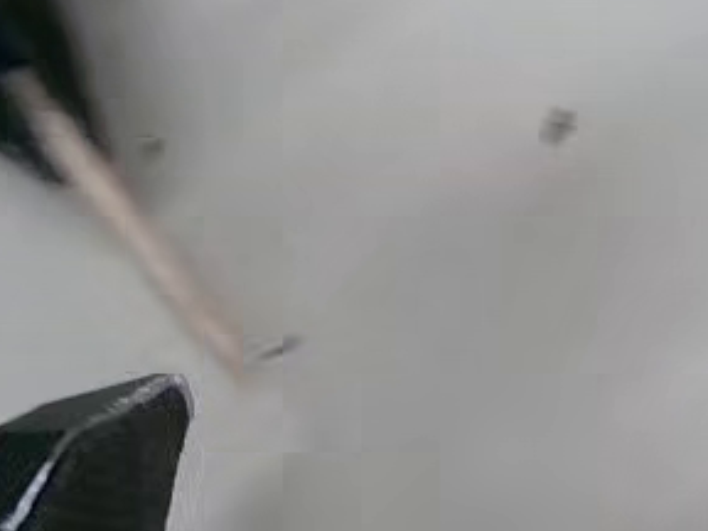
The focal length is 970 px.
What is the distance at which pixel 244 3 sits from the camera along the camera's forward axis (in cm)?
18.2

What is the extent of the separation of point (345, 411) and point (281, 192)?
0.040 metres

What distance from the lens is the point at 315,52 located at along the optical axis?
177mm

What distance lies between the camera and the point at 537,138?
0.168m

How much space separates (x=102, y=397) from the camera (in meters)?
0.093

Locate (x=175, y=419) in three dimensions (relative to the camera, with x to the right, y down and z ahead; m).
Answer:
(-0.018, 0.016, 0.099)

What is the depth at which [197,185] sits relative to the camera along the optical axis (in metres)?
0.166

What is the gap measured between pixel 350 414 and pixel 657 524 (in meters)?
0.048

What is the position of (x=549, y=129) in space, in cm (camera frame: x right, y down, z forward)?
(3.5, -2.4, 16.9)

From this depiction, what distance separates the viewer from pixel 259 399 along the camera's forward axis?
0.487ft

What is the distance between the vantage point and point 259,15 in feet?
0.592

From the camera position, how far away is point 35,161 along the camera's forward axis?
0.147 metres

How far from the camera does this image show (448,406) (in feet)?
0.483

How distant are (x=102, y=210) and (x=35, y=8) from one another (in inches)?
1.19

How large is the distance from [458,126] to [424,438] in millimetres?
57

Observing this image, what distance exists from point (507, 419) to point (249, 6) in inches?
3.55

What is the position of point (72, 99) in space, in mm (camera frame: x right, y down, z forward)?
(-41, -24, 148)
